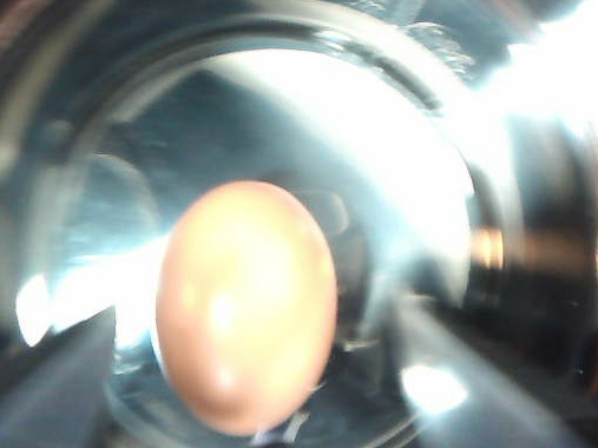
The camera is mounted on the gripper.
The brown-orange egg, length end to end? Measure in centimeters. -> around 6.2 centimetres
Depth estimate for the brown-orange egg, please. Measure in centimeters. -> Estimated at 11.8 centimetres.
Do you know how wide the brown-orange egg is? Measure in centimeters. -> Maybe 4.3 centimetres.
